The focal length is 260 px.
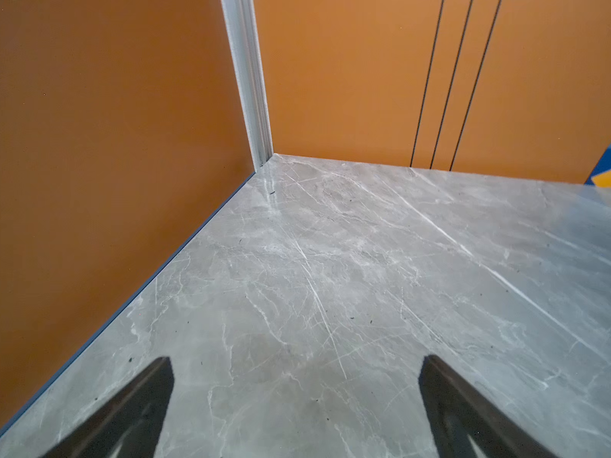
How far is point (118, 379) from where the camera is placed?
0.254 metres

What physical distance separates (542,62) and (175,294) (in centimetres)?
60.4

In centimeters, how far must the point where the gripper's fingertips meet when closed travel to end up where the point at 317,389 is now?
16.8

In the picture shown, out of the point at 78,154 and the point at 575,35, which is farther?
the point at 575,35

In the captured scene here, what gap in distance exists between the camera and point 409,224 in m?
0.394

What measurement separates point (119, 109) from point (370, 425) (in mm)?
424

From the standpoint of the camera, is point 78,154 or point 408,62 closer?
point 78,154

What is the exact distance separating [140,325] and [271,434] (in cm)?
19.2

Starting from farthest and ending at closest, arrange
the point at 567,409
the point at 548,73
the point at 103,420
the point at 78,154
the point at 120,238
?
1. the point at 548,73
2. the point at 120,238
3. the point at 78,154
4. the point at 567,409
5. the point at 103,420

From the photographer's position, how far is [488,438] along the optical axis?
66mm

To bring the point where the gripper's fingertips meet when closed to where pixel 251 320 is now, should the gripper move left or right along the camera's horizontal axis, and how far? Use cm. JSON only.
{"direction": "left", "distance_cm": 5.9}

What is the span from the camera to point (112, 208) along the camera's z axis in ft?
1.075

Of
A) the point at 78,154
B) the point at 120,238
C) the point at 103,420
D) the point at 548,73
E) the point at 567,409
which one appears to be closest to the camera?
the point at 103,420

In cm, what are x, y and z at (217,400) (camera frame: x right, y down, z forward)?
(-8.1, 14.6, 23.5)

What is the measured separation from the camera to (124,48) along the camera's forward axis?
0.309 meters

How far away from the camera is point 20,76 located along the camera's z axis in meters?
0.231

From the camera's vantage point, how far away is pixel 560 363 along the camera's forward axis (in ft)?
0.793

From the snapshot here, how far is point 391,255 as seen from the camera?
35.2cm

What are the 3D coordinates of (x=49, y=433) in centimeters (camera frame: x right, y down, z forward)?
(-22.7, 17.0, 22.4)

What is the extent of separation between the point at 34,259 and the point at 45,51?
7.78 inches

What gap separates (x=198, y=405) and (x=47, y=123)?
303mm

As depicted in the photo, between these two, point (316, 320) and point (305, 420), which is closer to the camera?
point (305, 420)

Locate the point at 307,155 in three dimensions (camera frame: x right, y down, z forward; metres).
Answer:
(0.003, -0.164, 0.610)

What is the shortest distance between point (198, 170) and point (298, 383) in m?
0.368

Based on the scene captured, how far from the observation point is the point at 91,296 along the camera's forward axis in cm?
31.9

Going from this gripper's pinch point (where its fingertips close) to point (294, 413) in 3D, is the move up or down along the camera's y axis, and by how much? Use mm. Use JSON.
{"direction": "down", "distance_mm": 100}

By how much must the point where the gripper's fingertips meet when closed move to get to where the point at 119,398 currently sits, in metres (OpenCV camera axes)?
(-0.050, -0.003, -0.022)
